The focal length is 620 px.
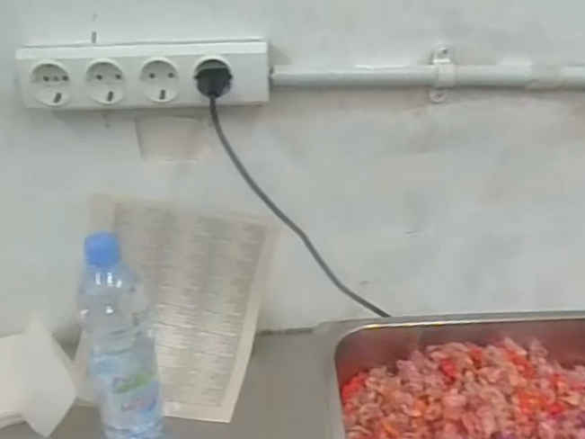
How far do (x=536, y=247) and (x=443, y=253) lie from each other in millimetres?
122

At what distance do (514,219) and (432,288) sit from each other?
13.5 centimetres

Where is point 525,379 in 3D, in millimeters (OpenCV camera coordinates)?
(206, 141, 554)

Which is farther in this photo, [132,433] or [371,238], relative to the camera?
[371,238]

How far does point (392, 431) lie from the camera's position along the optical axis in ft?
1.695

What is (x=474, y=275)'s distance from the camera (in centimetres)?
81.2

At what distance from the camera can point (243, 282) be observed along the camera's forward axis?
78.3cm

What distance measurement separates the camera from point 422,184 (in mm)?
735

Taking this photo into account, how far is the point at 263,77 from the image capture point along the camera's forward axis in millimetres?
612

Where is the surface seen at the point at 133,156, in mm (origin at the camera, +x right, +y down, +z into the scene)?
(-176, -69, 680)

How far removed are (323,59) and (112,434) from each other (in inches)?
17.68

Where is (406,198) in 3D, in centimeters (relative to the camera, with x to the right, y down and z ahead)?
(13.6, -2.5, 74.3)

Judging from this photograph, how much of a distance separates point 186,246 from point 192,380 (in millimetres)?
161

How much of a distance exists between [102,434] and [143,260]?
0.204 metres

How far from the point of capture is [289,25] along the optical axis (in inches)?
24.71

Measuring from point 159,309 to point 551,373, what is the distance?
0.463 meters

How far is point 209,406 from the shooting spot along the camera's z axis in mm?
705

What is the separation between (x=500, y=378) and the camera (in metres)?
0.550

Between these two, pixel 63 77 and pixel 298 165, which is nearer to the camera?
pixel 63 77

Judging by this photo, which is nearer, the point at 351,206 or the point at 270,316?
the point at 351,206

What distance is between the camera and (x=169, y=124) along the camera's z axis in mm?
669

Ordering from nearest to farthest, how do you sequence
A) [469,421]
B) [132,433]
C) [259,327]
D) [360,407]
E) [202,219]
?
[469,421] → [360,407] → [132,433] → [202,219] → [259,327]

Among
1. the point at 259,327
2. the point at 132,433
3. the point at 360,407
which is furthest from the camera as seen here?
the point at 259,327
